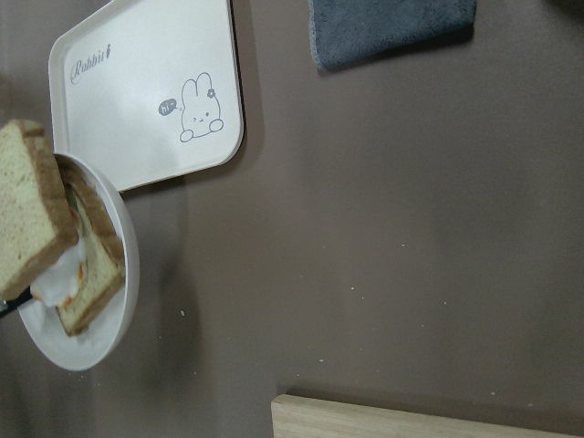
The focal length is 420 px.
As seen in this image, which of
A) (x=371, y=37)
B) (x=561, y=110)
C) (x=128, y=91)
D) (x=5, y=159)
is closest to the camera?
(x=561, y=110)

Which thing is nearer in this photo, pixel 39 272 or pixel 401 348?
pixel 401 348

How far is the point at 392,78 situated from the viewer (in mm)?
322

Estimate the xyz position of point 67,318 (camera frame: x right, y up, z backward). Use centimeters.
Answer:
(-20.5, -9.1, -38.4)

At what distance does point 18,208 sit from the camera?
34.7 centimetres

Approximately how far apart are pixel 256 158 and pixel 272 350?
0.18m

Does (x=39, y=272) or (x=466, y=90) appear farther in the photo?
(x=39, y=272)

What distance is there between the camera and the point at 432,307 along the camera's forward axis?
30.7cm

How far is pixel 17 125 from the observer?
13.65 inches

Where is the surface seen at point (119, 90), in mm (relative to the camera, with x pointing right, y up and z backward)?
(-204, 150, -498)

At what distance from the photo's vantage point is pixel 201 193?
0.43 meters

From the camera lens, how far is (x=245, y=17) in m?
0.40

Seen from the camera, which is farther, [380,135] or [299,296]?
[299,296]

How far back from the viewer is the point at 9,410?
64.8cm

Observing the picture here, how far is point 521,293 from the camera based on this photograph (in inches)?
10.89

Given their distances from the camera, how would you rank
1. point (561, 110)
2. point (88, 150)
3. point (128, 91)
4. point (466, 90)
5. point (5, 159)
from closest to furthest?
point (561, 110), point (466, 90), point (5, 159), point (128, 91), point (88, 150)

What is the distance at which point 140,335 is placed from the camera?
0.48 meters

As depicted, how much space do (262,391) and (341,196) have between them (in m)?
0.20

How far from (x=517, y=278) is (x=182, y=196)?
1.045ft

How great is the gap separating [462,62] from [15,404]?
0.75 metres

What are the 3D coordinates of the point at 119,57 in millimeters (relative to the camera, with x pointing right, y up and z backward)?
(-204, 189, -498)

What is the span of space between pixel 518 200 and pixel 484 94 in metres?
0.08

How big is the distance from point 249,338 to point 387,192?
189 mm
